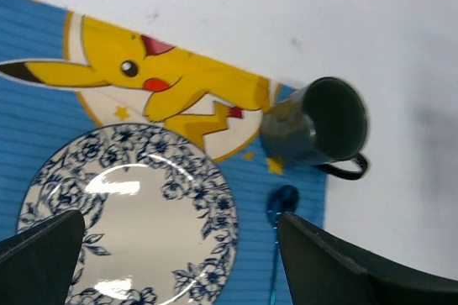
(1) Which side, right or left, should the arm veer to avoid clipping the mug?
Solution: Left
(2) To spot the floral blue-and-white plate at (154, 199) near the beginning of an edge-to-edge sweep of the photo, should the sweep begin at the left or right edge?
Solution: Left
